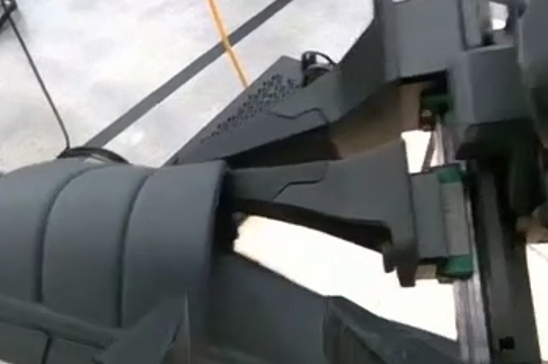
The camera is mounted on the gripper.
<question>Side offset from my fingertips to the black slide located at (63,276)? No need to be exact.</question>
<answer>To line the gripper up with the black slide located at (63,276), it needs to move 5 cm left.</answer>
